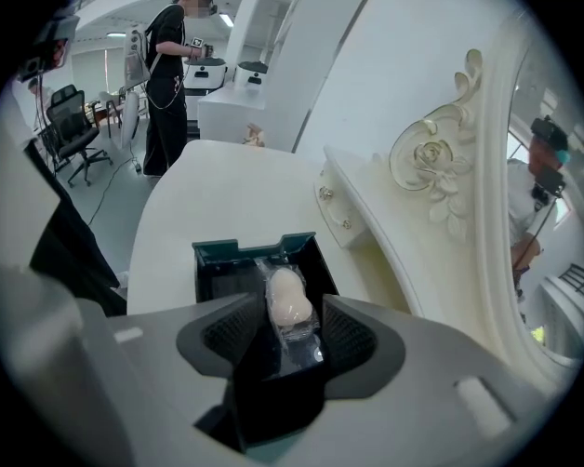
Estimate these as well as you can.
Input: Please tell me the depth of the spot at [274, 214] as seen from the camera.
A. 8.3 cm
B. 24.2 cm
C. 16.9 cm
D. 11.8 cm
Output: B
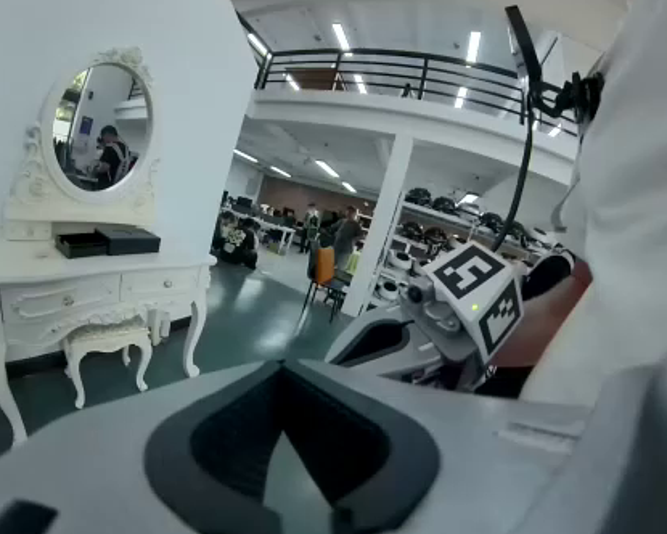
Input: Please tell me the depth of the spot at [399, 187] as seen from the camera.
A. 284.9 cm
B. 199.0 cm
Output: A
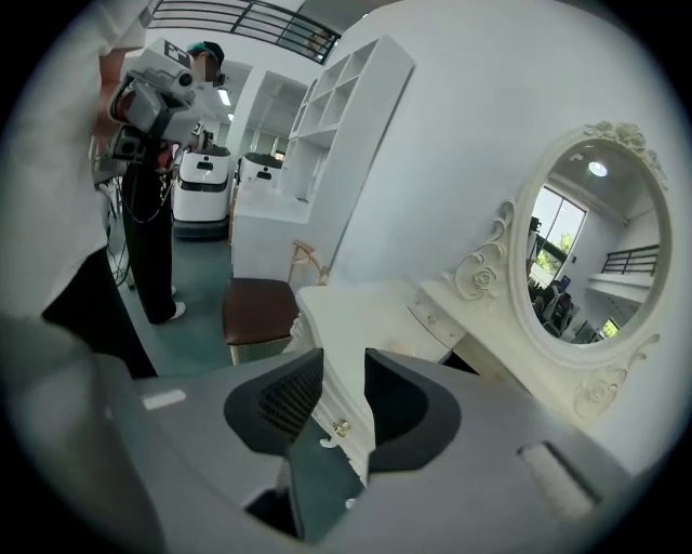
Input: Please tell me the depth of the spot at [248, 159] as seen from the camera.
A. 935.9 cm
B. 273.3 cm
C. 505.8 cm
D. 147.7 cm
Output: D
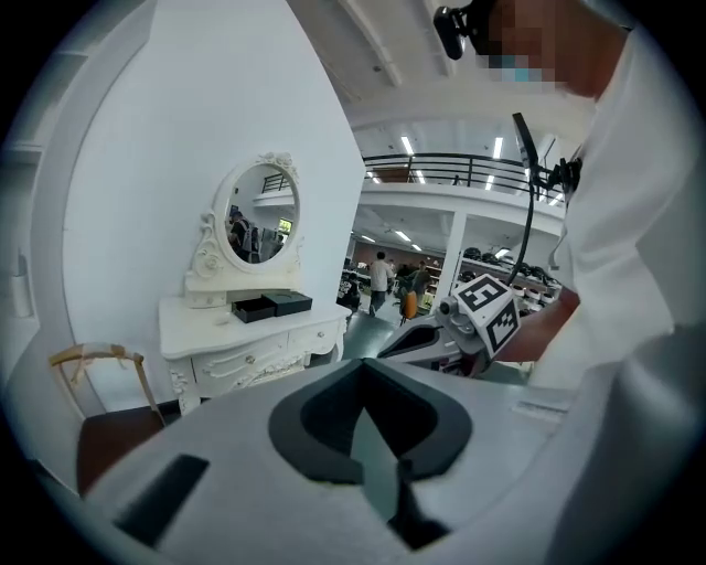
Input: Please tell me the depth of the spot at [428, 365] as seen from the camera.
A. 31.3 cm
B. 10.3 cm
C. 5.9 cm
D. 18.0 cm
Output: D
